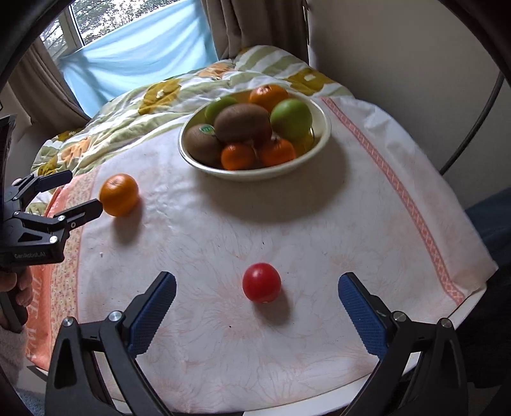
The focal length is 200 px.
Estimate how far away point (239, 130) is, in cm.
18.6
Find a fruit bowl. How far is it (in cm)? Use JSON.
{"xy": [322, 129], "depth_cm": 21.7}
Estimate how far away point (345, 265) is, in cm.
16.2
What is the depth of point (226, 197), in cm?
21.2
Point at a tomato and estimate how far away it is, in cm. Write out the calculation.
Pixel: (261, 279)
Opposite edges: (242, 282), (281, 282)
Apparent size = 281 - 242 = 39 px
True size: about 3.0 cm
Depth = focal length * true size / apparent size = 200 * 3.0 / 39 = 15.4 cm
